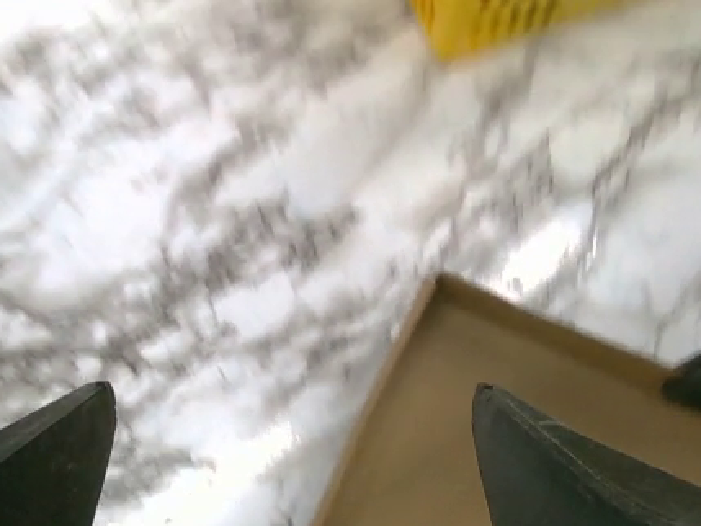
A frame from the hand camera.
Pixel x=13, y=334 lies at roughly 430 mm from the camera.
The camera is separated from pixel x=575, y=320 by 445 mm.
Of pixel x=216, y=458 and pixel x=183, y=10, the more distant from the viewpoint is pixel x=183, y=10.
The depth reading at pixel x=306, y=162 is 476 mm.
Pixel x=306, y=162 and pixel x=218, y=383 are 172 mm apart.
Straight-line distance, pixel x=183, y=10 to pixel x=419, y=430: 369 mm.
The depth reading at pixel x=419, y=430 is 389 mm.
